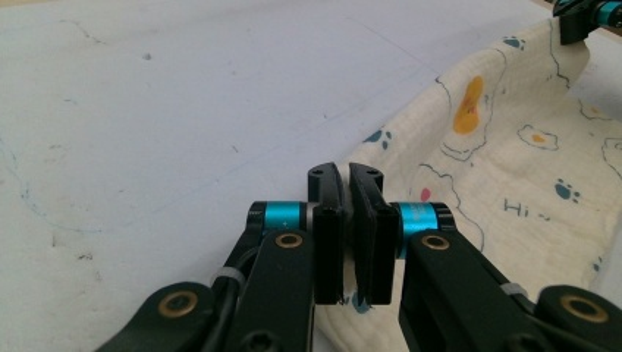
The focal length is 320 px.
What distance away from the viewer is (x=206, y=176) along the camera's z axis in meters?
0.163

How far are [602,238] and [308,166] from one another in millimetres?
175

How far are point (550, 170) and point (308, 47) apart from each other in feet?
0.651

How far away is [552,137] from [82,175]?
0.304 m

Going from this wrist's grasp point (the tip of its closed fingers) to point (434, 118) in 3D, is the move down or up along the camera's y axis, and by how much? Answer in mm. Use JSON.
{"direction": "up", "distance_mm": 39}

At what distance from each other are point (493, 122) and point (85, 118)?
257mm

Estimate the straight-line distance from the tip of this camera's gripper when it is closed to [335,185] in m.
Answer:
0.020

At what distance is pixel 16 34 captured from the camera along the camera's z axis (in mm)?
205

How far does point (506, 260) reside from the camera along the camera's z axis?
6.32 inches

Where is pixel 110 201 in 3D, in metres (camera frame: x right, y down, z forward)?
(-0.092, 0.012, 0.145)

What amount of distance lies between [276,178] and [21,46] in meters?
0.185

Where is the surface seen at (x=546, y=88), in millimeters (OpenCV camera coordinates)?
(185, -69, 248)

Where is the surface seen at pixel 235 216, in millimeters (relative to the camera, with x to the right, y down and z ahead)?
(-36, 19, 152)

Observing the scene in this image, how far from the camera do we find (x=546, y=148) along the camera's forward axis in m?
0.227

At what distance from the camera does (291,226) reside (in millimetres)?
84

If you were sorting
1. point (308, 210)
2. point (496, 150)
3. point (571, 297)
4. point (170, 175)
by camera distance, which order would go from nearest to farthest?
point (571, 297), point (308, 210), point (170, 175), point (496, 150)

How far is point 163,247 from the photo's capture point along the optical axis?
137mm

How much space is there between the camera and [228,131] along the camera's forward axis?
186 millimetres

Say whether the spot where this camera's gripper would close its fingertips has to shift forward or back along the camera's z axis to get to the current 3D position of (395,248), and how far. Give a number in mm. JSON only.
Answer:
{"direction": "back", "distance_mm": 35}

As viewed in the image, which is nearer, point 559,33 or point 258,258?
point 258,258

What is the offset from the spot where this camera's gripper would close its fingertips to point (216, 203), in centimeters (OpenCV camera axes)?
(-5.6, 0.6, 4.1)

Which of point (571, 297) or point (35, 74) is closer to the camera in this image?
point (571, 297)

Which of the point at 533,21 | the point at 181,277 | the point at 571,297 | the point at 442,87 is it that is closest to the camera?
the point at 571,297

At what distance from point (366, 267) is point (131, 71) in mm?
199

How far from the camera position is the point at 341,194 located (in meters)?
0.092

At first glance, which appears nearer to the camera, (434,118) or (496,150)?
(434,118)

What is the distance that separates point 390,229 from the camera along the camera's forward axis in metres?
0.078
